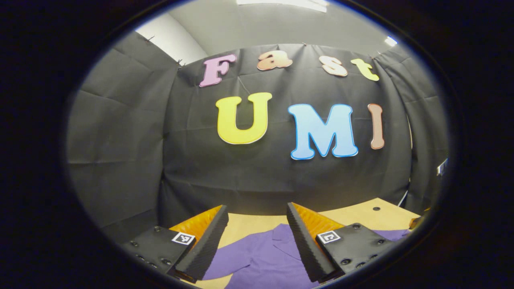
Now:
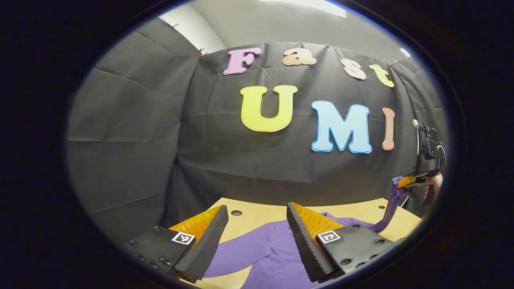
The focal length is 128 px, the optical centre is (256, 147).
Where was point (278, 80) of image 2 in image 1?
[252, 87]
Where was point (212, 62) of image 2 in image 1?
[189, 74]
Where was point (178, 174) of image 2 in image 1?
[167, 189]
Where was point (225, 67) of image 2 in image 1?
[201, 79]
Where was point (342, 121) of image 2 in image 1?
[323, 125]
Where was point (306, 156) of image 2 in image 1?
[287, 166]
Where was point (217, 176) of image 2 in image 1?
[201, 190]
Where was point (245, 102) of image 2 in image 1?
[220, 115]
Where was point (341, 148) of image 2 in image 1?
[324, 154]
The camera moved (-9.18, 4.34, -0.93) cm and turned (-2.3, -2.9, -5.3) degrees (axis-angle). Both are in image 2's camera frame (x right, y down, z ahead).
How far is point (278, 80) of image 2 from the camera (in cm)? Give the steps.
Same point in image 1: (252, 87)
Lens distortion: too large to triangulate
Depth ≈ 75.5 cm
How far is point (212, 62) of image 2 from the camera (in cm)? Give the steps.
Same point in image 1: (189, 74)
Lens distortion: too large to triangulate
Depth ≈ 90.2 cm
